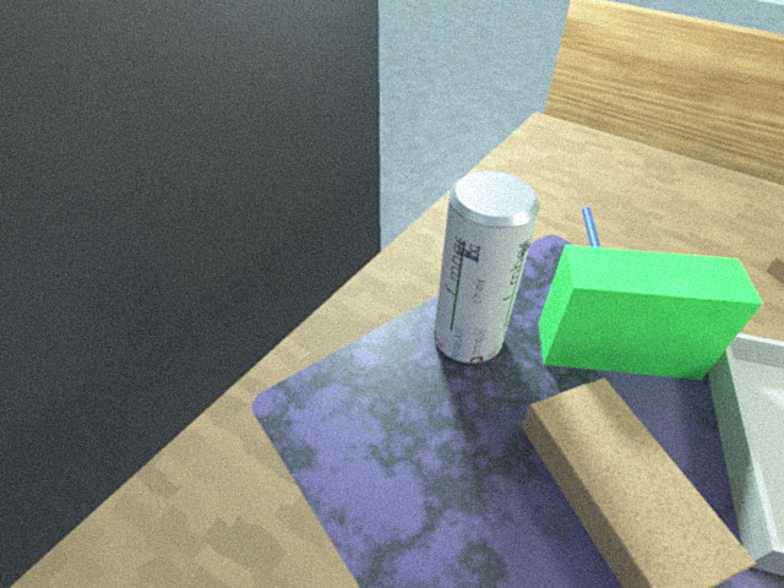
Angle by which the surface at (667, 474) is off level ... 0°
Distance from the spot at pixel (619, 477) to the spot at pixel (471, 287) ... 5 inches
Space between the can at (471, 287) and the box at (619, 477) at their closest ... 2 inches
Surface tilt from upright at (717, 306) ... 1°
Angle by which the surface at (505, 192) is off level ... 0°
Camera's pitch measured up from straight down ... 44°
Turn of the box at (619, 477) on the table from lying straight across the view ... 69°
